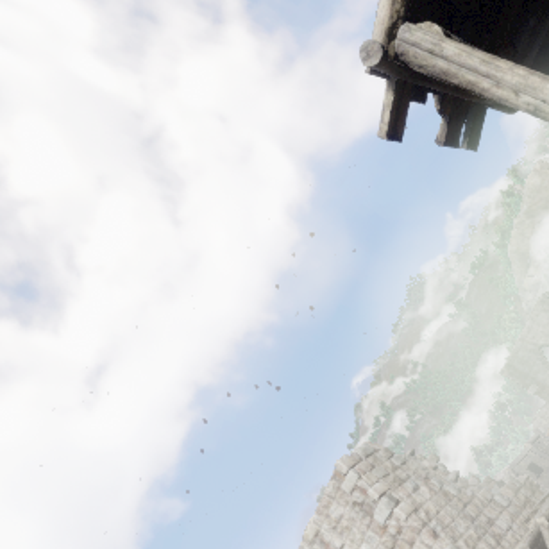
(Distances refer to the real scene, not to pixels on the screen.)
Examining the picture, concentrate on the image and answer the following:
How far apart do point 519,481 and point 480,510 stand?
2.86 meters

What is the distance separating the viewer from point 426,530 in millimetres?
14243

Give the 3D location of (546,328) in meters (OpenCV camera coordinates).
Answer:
(17.49, 3.41, 34.15)

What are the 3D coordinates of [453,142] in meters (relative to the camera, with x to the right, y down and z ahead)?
(3.00, -2.18, 9.05)

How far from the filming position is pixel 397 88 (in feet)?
23.9

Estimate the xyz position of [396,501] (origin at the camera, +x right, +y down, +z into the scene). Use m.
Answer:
(3.34, 6.02, 14.85)

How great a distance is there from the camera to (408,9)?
644cm

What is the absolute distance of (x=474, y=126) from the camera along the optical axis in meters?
9.67

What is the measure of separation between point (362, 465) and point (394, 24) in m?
12.6

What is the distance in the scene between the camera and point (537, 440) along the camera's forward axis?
40.1 meters

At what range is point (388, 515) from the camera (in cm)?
1479

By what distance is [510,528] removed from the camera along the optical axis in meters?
15.3

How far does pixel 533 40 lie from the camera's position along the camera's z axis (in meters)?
9.40

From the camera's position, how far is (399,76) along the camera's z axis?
275 inches

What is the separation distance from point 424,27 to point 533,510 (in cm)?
1374

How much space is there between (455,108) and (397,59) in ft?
8.76
